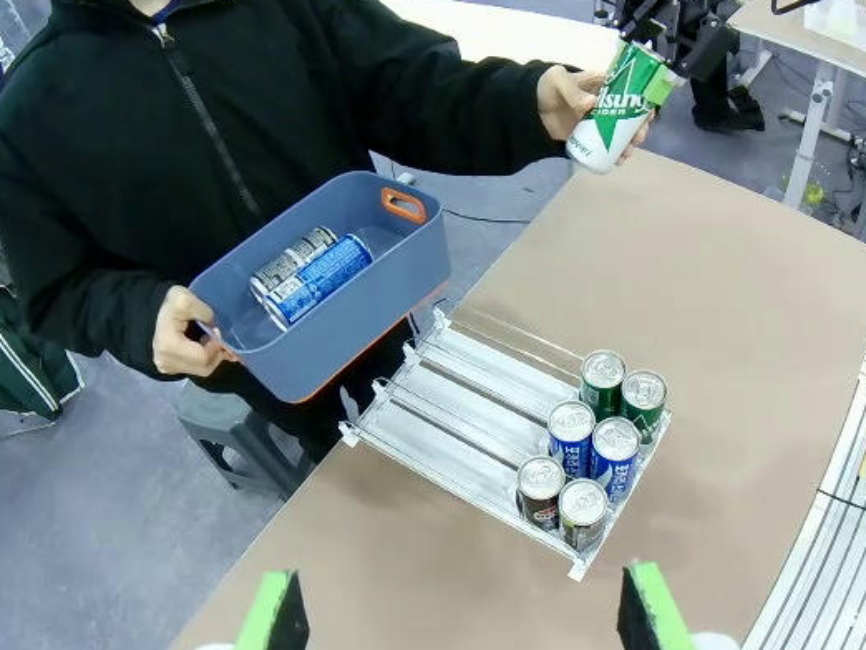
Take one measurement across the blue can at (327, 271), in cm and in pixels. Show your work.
Actual span ≈ 13.6 cm
Opposite edges: (270, 316), (363, 244)
Span in pixels = √((363 − 270)² + (316 − 244)²) = 118 px
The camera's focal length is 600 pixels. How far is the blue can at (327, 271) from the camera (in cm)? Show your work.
Depth = focal length × actual span / span in pixels = 600 × 13.6 / 118 = 69.2 cm
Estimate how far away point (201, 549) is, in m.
1.740
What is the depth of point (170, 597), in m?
1.661
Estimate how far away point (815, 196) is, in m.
2.080
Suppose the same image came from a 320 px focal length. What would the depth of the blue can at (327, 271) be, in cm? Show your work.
Depth = focal length × actual span / span in pixels = 320 × 13.6 / 118 = 36.9 cm
